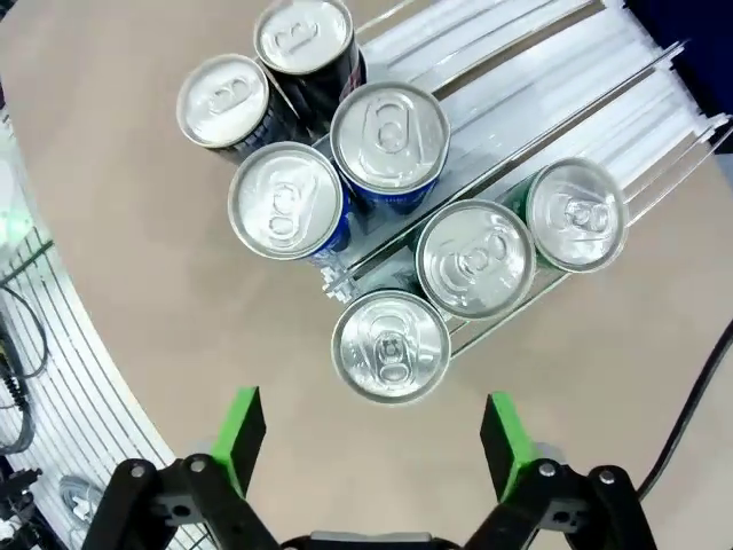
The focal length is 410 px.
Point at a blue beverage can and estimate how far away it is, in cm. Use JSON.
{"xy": [391, 128], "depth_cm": 16.8}
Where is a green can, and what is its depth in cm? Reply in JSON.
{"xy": [570, 205], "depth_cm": 16.5}
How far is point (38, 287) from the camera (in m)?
0.493
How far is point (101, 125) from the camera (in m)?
0.326
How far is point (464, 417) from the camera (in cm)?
31.9
